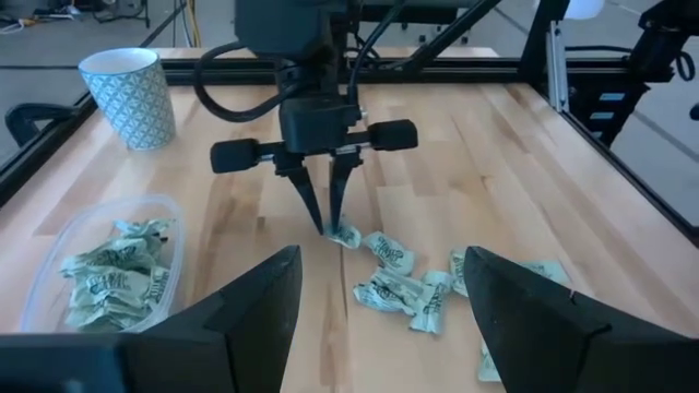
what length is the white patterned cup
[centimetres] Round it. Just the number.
13

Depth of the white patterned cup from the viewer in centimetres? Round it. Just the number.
40

